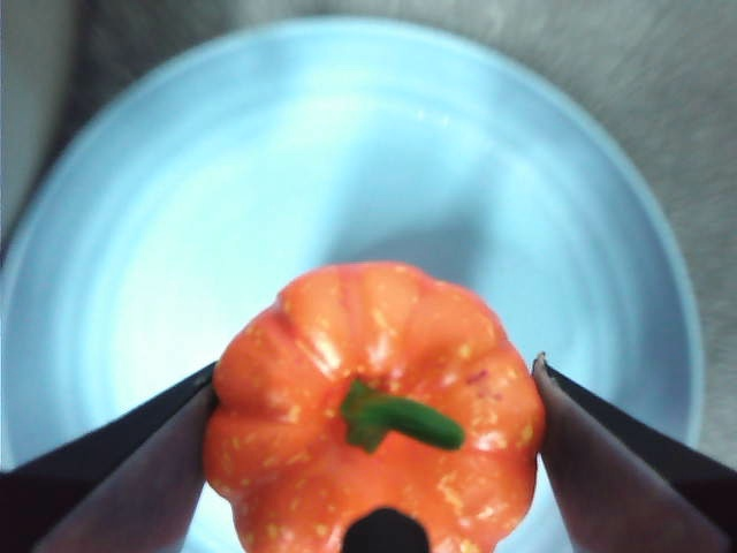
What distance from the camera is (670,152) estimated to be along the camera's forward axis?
0.559 feet

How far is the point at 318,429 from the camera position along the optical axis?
10.9cm

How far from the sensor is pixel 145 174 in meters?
0.16

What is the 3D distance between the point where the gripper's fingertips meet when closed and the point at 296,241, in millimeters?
60

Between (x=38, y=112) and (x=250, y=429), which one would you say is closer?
(x=250, y=429)

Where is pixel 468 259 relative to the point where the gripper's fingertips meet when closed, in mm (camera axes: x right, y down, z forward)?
(30, -31, 36)

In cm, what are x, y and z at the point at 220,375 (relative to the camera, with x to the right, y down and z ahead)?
(-3.5, 2.2, 11.6)

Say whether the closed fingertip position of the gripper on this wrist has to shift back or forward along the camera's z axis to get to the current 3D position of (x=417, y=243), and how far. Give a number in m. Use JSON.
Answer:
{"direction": "forward", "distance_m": 0.037}

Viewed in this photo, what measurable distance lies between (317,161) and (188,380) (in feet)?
0.27

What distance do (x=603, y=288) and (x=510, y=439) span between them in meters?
0.08

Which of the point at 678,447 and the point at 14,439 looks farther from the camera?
the point at 14,439

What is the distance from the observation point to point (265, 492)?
10.5 cm

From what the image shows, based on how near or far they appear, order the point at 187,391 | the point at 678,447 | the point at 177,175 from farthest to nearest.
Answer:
the point at 177,175, the point at 187,391, the point at 678,447

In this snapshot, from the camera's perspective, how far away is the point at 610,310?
0.536 feet

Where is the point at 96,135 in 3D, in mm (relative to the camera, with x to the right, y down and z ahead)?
(-82, -41, 153)

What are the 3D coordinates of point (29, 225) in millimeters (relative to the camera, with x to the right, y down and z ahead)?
(-101, -14, 151)

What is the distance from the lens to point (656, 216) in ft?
0.49

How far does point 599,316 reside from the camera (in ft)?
0.54

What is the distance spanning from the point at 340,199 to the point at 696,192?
116 millimetres

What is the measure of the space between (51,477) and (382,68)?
12.9 cm

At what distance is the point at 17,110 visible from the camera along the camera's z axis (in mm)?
131

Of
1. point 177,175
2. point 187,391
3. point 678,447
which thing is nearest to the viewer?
point 678,447

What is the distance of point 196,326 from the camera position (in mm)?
174

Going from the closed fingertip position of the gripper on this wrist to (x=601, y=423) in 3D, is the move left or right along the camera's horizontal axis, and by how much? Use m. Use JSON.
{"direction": "right", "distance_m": 0.045}

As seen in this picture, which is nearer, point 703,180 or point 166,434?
point 166,434

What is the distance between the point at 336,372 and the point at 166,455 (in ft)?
0.12

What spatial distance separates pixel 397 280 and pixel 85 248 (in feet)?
0.34
